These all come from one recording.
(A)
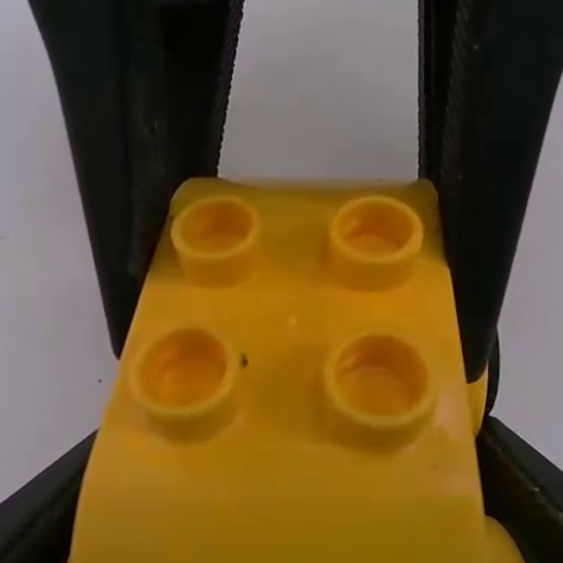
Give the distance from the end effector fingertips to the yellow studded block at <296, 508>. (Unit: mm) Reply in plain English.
The fingertips are 42 mm from the yellow studded block at <296, 508>.
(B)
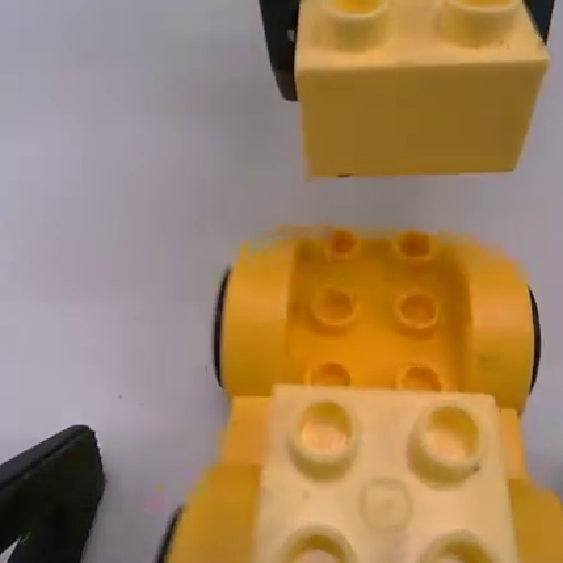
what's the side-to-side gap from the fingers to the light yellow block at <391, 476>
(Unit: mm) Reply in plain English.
Approximately 6 mm right.
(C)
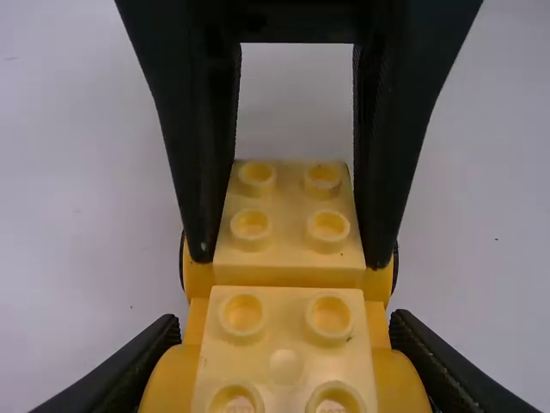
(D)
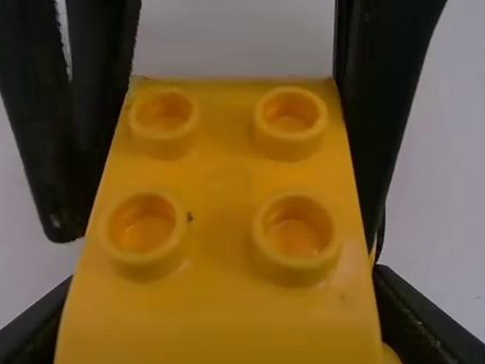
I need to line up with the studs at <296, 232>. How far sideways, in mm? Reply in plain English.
Probably 10 mm right.
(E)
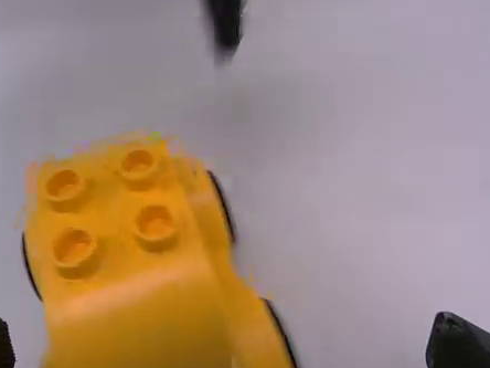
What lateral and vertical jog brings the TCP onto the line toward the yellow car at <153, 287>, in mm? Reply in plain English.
Shift 12 mm left and 18 mm up.
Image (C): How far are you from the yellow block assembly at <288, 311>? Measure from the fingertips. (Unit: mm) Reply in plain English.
Distance is 32 mm.
